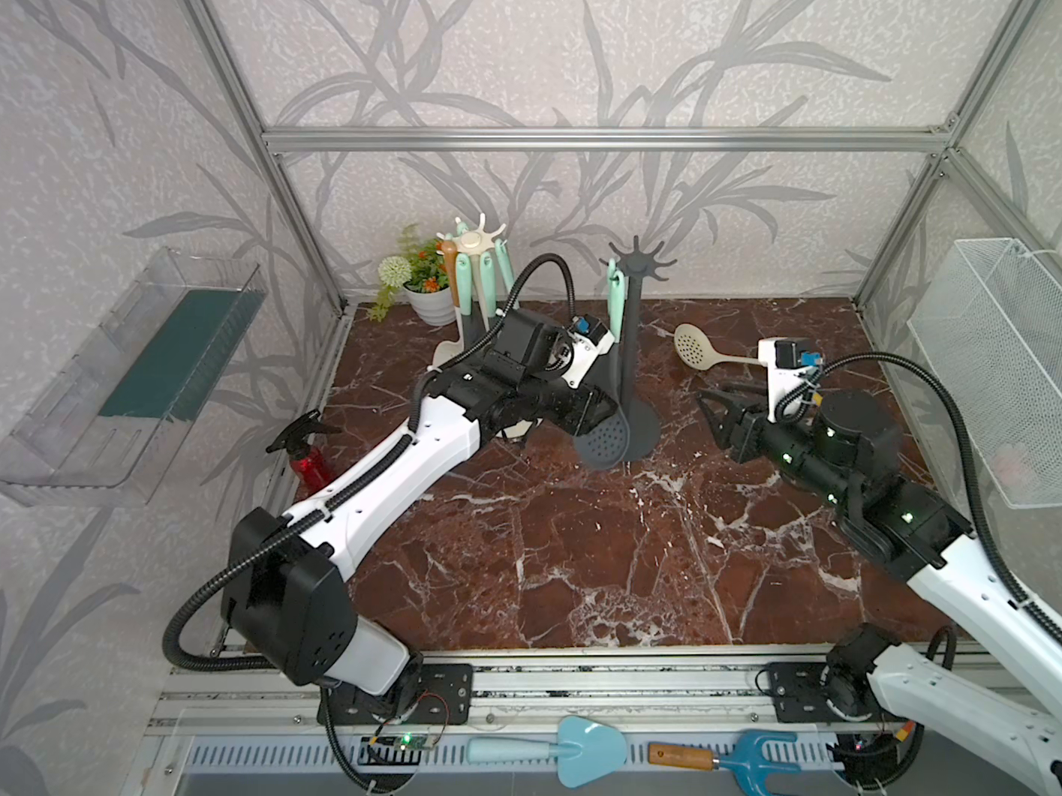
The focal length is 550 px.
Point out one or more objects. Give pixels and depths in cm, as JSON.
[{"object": "cream skimmer wooden handle", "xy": [450, 247], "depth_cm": 72.7}, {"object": "white pot with flowers", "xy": [427, 296], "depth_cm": 109.7}, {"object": "aluminium base rail", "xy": [645, 689], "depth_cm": 76.4}, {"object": "blue garden fork wooden handle", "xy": [750, 742], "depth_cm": 69.9}, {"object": "cream utensil rack", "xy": [476, 241], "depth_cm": 74.3}]
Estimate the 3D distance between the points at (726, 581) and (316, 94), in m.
1.023
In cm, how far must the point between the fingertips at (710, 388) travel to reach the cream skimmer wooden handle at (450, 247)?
38.3
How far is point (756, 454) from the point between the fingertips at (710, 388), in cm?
10.3
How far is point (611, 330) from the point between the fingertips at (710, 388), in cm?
14.8
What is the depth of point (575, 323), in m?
0.689
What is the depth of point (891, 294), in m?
1.183
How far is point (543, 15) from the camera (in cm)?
83.2
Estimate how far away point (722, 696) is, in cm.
76.2
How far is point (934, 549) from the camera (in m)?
0.486
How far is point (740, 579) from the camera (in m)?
0.852
